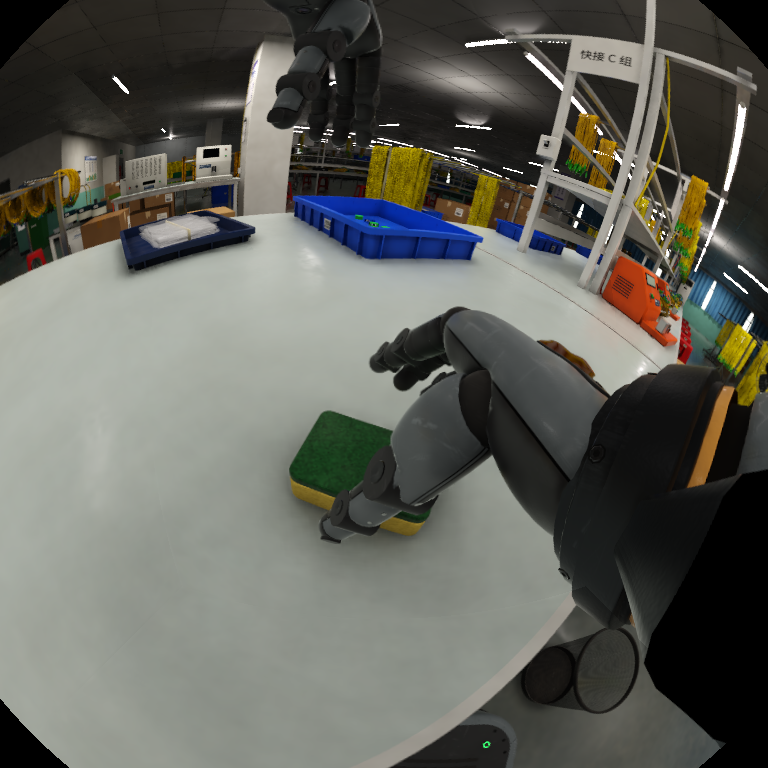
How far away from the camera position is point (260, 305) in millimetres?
389

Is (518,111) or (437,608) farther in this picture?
(518,111)

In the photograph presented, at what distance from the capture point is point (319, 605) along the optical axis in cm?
14.3

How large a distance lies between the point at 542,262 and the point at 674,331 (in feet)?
2.928

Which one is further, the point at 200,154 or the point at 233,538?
the point at 200,154

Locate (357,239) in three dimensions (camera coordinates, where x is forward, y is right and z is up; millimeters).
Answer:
(613, -59, 323)

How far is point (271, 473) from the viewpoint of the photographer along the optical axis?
207 millimetres

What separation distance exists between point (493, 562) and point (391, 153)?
2.707m

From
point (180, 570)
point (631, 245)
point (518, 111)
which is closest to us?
point (180, 570)

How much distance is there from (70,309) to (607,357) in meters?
1.039

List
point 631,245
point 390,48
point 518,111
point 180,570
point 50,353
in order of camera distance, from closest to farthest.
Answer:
point 180,570 < point 50,353 < point 390,48 < point 518,111 < point 631,245

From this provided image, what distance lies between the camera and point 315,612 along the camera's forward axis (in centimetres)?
13.9

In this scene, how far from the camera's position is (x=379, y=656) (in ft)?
0.404

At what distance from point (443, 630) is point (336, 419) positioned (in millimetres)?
166

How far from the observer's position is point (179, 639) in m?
0.100

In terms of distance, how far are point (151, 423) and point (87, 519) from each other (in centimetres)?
10.7

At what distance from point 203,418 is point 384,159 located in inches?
104.85

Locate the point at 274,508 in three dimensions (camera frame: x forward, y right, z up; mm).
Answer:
(187, -76, -87)

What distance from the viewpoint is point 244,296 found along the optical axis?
40.4 centimetres

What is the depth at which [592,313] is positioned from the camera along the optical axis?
27.54 inches

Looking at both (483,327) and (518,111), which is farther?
(518,111)

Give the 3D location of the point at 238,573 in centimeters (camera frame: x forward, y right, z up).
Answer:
(14.6, -9.1, -11.9)

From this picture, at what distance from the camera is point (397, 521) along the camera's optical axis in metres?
0.176
